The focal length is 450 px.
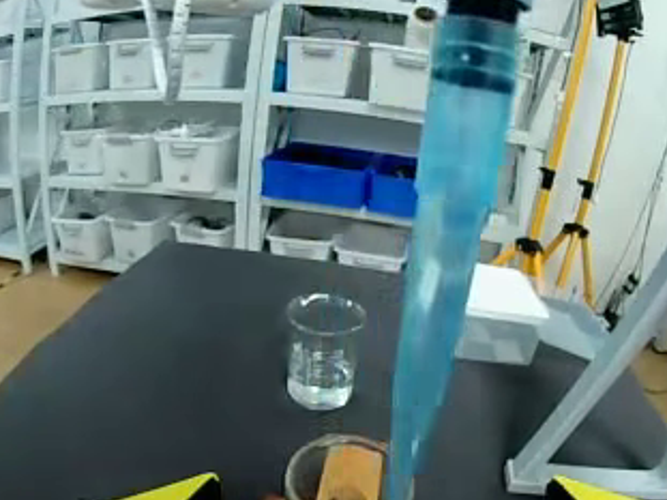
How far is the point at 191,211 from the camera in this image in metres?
2.255

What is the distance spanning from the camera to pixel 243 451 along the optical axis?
319 millimetres

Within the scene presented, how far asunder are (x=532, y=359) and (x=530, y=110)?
5.876 feet

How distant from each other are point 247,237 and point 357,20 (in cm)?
113.0

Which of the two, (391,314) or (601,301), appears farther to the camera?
(601,301)

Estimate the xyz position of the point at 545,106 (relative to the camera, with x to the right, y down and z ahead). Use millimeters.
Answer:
(950, -702, 1867)

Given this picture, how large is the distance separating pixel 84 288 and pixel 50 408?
205.8cm

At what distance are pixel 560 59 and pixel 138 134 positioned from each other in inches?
70.56

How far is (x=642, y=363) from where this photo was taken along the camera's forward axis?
1.939m

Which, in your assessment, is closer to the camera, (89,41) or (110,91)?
(110,91)

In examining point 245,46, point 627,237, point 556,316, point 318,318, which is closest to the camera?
point 318,318

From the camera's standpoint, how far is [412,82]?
1562 millimetres

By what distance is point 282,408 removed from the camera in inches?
14.58

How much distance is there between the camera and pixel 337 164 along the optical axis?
2168mm

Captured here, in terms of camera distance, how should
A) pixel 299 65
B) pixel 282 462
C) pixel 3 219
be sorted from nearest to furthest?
pixel 282 462 < pixel 299 65 < pixel 3 219

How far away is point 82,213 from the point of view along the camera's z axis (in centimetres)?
225.3

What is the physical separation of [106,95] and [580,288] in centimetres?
259.5

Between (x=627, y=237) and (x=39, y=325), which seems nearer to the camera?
(x=39, y=325)

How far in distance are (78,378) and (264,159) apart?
4.843ft

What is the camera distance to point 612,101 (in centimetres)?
156.2

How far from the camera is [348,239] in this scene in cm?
206.3

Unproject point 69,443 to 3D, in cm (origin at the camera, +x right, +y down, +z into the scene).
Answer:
(-22.0, 14.4, 29.8)

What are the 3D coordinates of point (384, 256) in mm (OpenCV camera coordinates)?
(223, 26, 1965)
